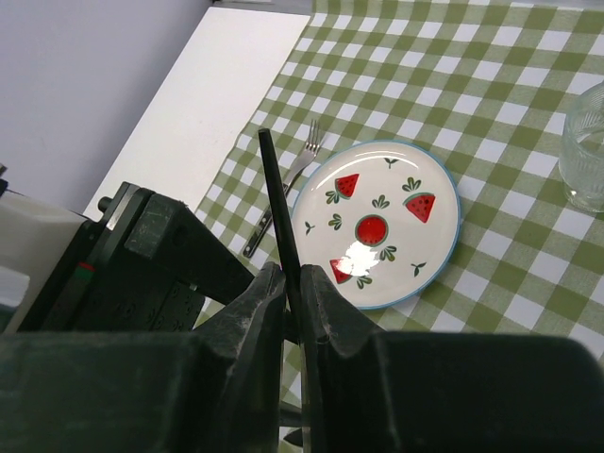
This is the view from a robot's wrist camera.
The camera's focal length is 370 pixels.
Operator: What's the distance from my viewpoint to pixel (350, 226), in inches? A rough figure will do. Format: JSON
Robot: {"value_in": 18}
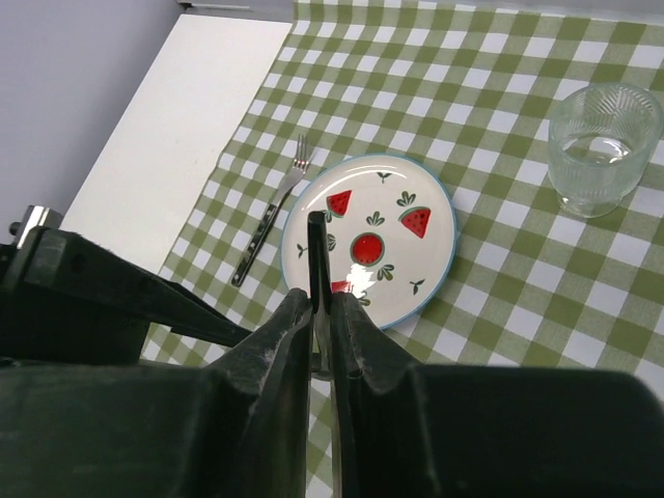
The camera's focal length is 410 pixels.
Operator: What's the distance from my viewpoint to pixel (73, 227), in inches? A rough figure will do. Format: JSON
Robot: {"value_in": 29}
